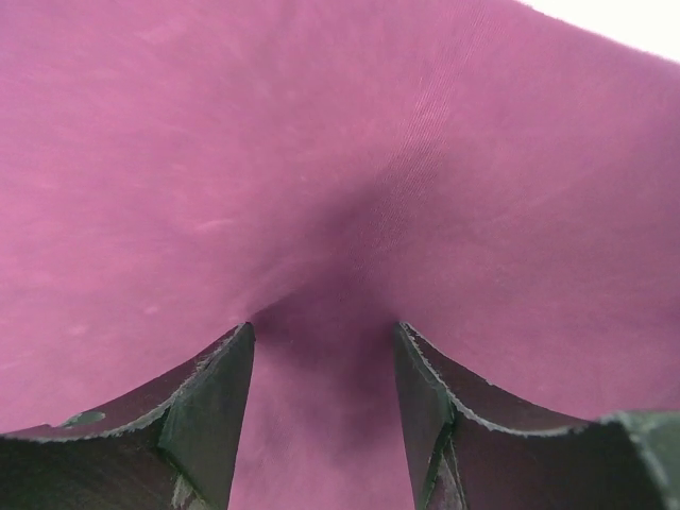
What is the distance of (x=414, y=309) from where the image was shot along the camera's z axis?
0.504 feet

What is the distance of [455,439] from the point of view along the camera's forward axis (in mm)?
70

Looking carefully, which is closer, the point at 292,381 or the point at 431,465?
the point at 431,465

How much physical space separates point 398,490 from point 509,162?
0.431ft

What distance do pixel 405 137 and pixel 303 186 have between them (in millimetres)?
41

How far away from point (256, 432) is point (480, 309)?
0.313 ft

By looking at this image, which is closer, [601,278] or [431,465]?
[431,465]

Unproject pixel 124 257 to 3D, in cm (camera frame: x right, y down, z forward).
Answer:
(-7.8, 0.0, 14.4)

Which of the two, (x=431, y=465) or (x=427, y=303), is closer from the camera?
(x=431, y=465)

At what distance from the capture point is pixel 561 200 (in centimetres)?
15.7

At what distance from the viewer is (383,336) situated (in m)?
0.15

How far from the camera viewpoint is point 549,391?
0.16m

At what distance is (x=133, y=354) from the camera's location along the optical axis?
0.15 meters

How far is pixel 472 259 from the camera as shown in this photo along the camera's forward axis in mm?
154

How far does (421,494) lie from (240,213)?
102 mm

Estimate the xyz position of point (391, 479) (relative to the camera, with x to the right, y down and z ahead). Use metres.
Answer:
(0.017, 0.085, 0.158)

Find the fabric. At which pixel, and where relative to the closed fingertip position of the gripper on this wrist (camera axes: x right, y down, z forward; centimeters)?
[320,159], offset (-0.1, -5.9, -0.2)

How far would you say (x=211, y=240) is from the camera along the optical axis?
0.14 metres
